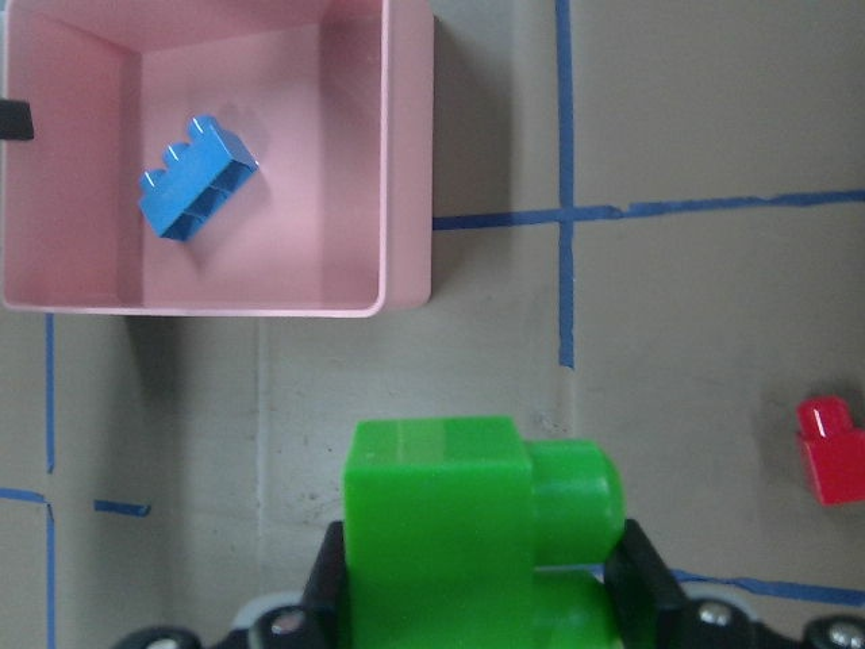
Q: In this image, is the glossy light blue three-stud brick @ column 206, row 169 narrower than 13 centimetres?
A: Yes
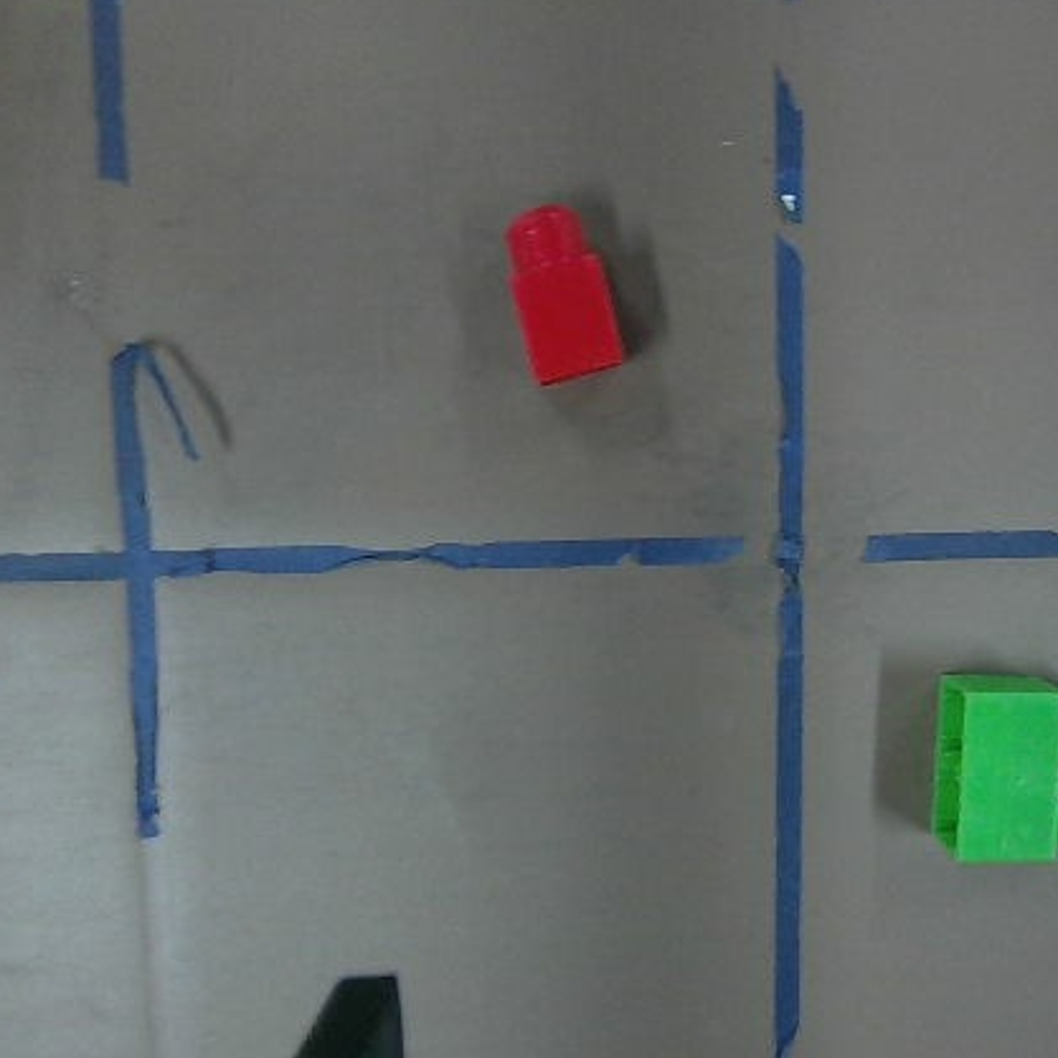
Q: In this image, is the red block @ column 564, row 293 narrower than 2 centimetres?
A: No
